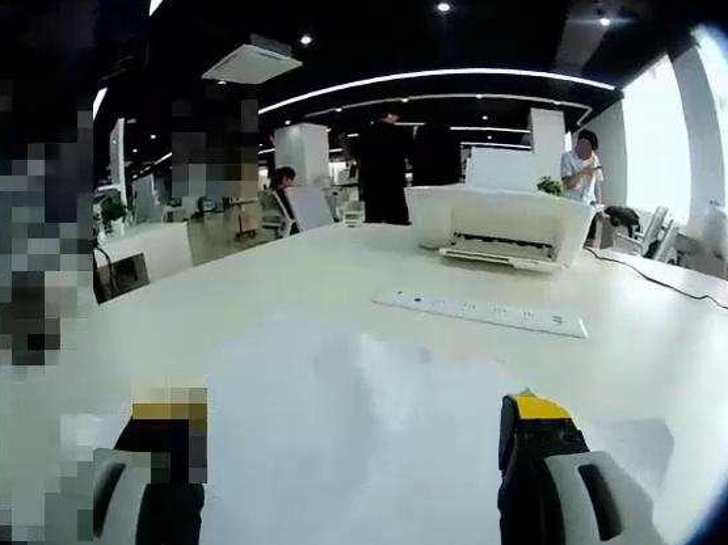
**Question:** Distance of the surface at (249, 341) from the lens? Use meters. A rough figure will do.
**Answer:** roughly 0.29 m

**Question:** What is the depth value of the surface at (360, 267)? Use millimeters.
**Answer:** roughly 530 mm

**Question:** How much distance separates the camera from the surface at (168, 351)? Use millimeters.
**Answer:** roughly 253 mm

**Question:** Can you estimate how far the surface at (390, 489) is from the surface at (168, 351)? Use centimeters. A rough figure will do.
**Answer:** roughly 28 cm

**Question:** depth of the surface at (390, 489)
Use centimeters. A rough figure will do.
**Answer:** roughly 12 cm

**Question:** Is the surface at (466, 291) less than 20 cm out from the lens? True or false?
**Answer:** false

